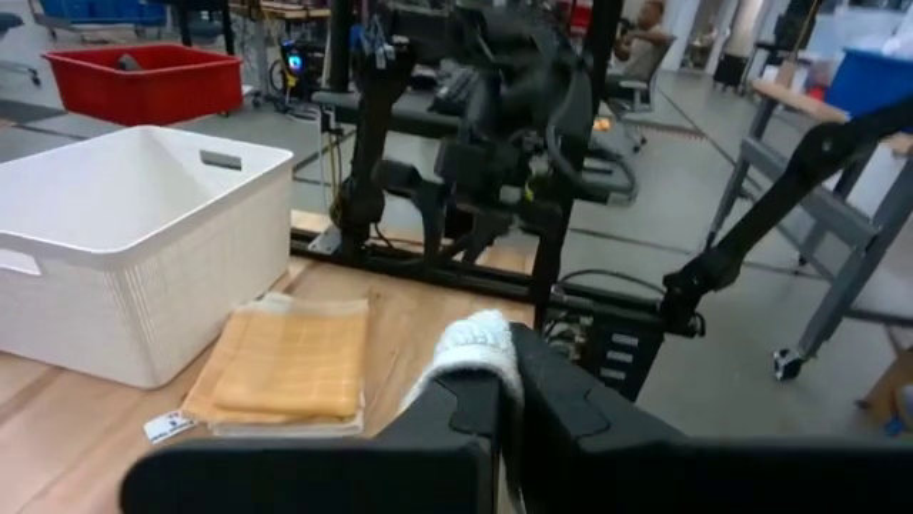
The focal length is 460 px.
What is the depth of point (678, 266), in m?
2.601
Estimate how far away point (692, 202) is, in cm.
350.8
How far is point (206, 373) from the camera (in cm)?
56.6
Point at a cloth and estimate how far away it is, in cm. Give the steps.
Position in the image: (280, 377)
Edge pixels: (208, 359), (363, 359)
Size in pixels = 363 - 208 = 155 px
True size: about 19.5 cm
Depth = focal length * true size / size in pixels = 460 * 19.5 / 155 = 57.9 cm
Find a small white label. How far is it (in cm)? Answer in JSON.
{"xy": [169, 423], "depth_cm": 54.5}
